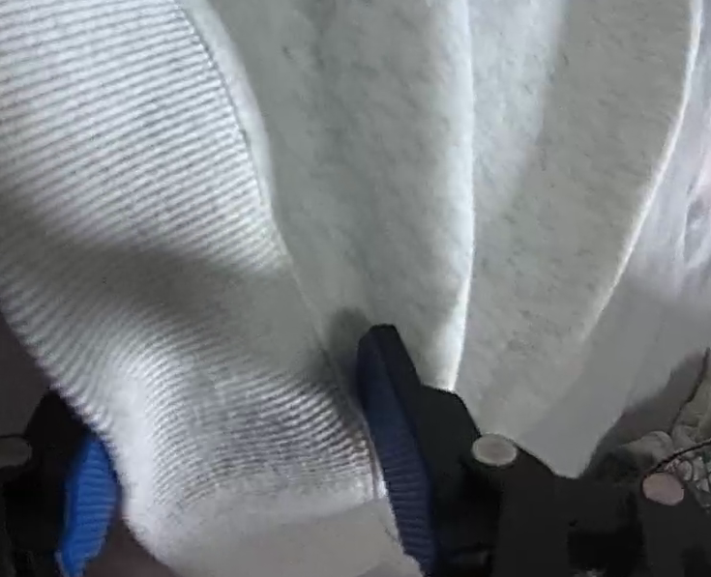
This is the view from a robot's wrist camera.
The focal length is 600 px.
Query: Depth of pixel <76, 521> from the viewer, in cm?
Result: 7.3 centimeters
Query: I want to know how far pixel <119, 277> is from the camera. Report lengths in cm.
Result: 9.1 centimeters
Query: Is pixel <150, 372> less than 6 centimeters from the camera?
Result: Nope
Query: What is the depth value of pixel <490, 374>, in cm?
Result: 19.8 centimeters
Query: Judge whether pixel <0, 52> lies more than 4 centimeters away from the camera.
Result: Yep
